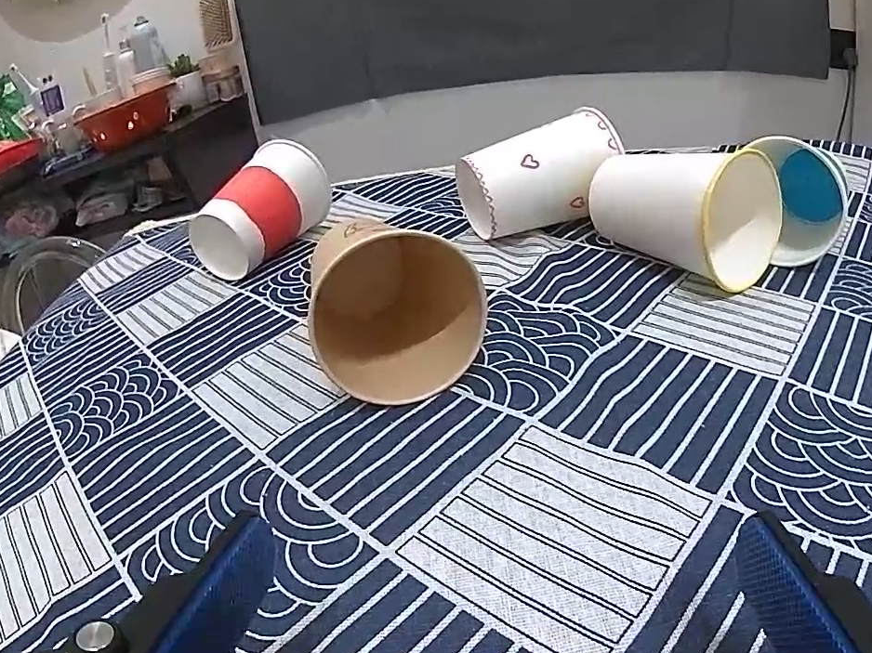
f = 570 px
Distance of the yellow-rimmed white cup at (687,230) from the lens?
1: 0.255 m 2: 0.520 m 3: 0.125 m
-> 1
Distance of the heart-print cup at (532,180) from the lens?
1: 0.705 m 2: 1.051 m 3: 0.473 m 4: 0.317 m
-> 4
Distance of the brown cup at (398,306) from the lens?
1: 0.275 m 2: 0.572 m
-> 1
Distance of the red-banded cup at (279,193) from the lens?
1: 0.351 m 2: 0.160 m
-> 1
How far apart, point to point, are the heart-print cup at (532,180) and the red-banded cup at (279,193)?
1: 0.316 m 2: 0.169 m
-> 2
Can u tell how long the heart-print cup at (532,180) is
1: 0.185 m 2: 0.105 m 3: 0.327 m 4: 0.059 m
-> 2
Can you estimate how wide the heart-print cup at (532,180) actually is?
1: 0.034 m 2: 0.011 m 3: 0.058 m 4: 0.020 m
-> 3
